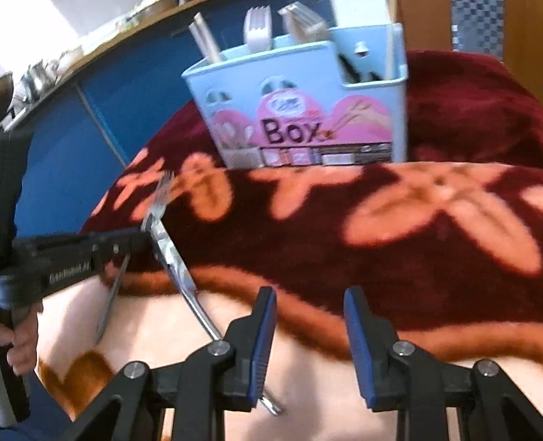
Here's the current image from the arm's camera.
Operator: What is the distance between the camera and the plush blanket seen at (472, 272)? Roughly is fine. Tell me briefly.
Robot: 137 mm from the camera.
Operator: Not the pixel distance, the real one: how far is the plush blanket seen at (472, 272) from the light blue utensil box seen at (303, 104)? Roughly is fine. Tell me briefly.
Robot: About 172 mm, straight-line.
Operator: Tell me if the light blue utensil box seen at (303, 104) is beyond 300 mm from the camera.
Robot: No.
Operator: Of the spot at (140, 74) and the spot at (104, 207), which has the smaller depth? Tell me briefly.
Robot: Going with the spot at (104, 207).
